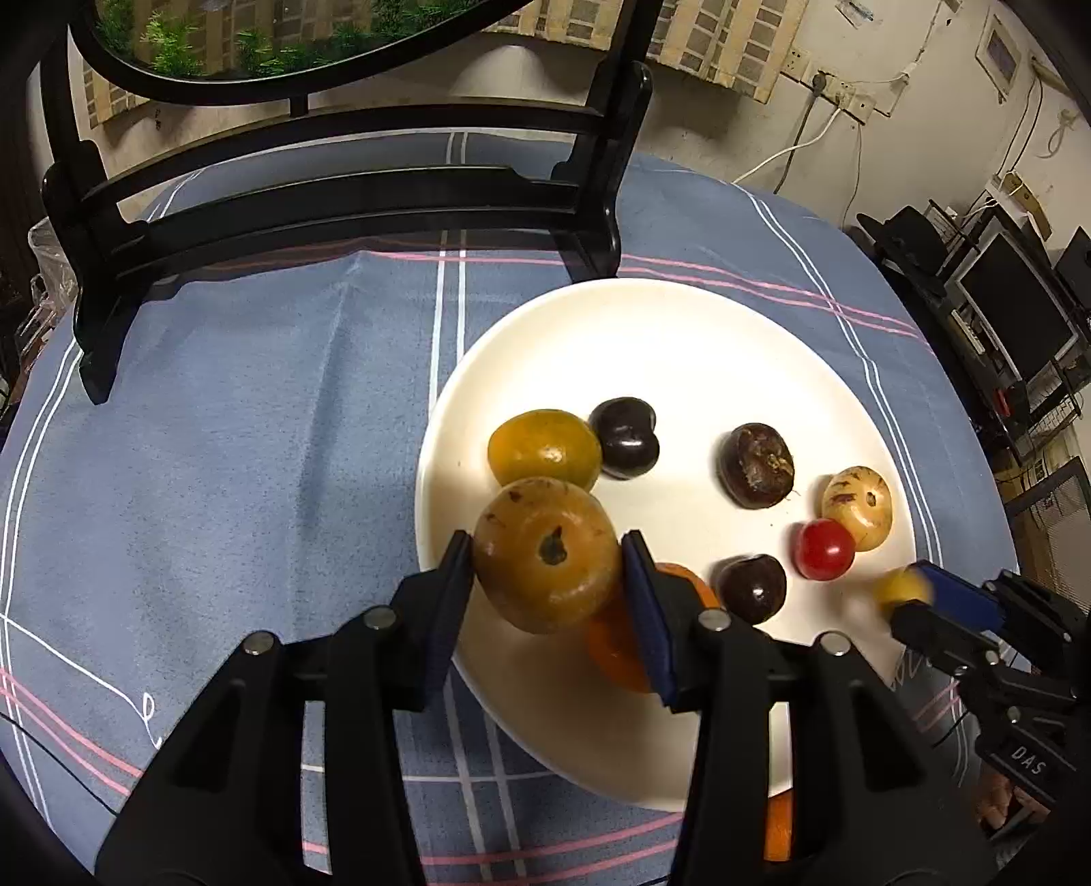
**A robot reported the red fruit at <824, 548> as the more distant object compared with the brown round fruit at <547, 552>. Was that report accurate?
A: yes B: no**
A

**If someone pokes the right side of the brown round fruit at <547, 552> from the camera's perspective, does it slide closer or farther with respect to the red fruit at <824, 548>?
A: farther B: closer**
A

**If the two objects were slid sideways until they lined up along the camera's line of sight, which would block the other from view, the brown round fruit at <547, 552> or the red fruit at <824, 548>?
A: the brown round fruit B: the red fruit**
A

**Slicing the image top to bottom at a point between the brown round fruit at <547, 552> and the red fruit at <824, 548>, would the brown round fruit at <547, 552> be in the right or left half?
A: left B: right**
A

